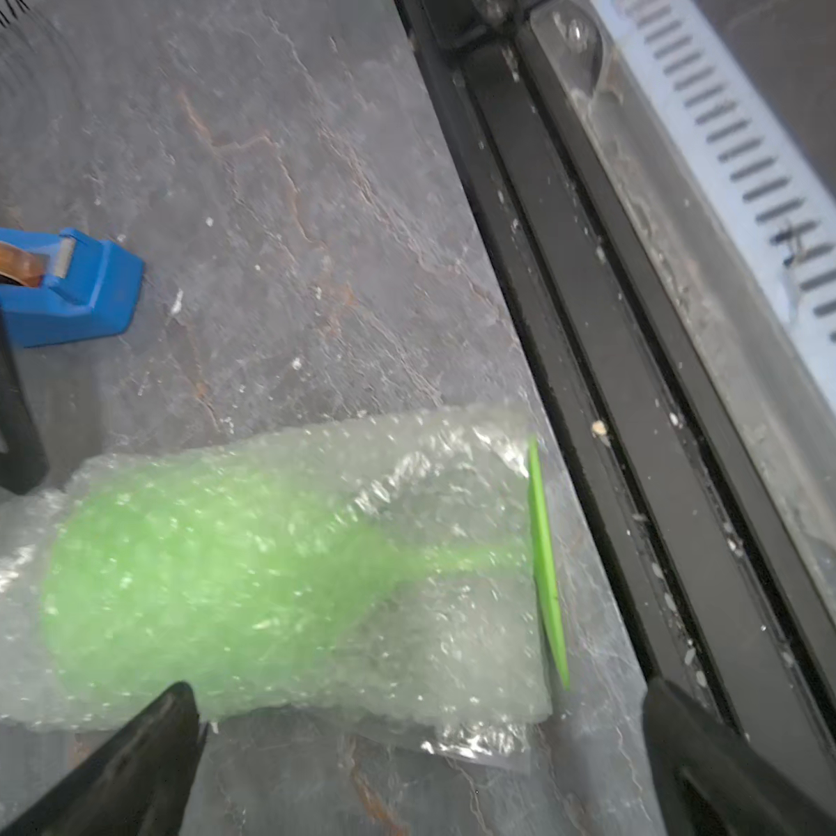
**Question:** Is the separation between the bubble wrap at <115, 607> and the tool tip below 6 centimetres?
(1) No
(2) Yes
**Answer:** (1)

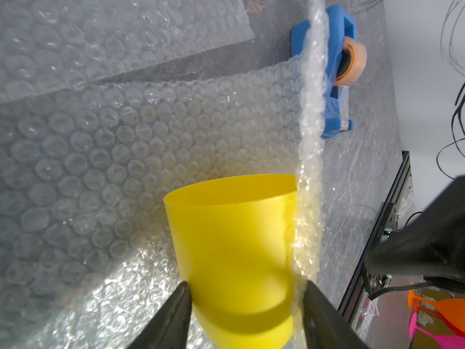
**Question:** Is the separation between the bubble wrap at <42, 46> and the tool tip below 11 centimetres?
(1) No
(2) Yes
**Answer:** (1)

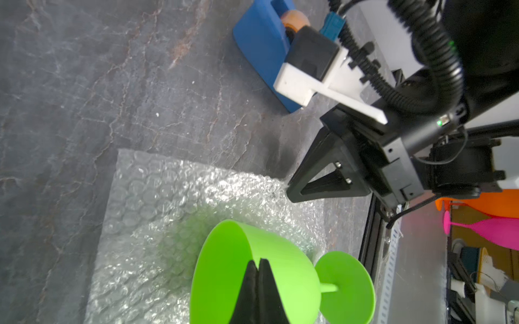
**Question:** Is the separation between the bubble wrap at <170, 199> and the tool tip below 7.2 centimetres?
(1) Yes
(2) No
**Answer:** (2)

